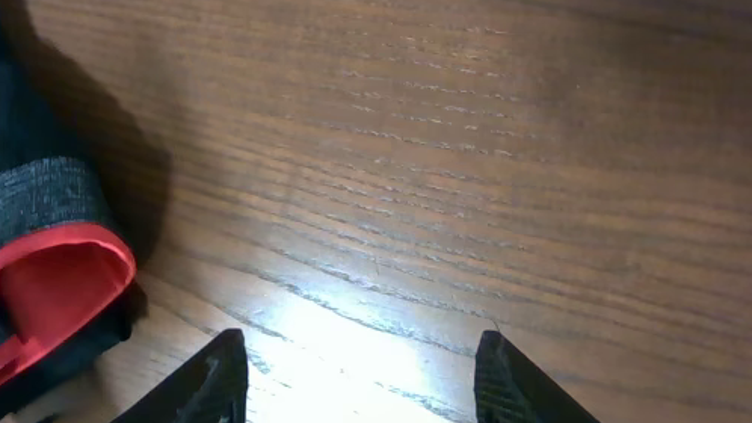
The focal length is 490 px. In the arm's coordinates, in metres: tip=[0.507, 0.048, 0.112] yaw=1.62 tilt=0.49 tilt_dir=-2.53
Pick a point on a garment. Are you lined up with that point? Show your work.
Garment: at (9, 262)
Spot straight below the gripper: (439, 265)
Error right in the image ≈ -0.180 m
Error up in the image ≈ 0.000 m
Image right, in the arm's axes = (cos(yaw), sin(yaw)) = (cos(1.62), sin(1.62)) = (-0.049, 0.999)
Image up, in the arm's axes = (-sin(yaw), cos(yaw)) = (-0.999, -0.049)
Move = error right × image right + error up × image up = -0.180 × (-0.049, 0.999) + 0.000 × (-0.999, -0.049) = (0.009, -0.180) m
New position = tip + move = (0.507, 0.048) + (0.009, -0.180) = (0.516, -0.132) m
Length of the move = √(0.009² + (-0.180)²) = 0.180 m
Lined up (within 0.02 m)? 0.180 ≥ 0.02, so no
